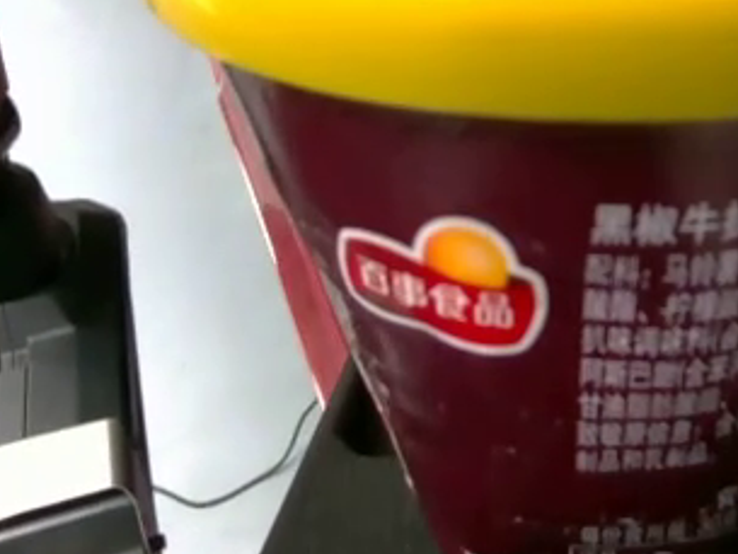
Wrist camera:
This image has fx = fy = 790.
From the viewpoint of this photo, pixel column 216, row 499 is 1.28 metres away.
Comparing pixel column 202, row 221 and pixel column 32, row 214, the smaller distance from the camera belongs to pixel column 32, row 214.
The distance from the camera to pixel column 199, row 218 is 1.66 metres.
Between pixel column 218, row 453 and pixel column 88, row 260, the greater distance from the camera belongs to pixel column 218, row 453.
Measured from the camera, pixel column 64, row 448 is 0.53 metres away.
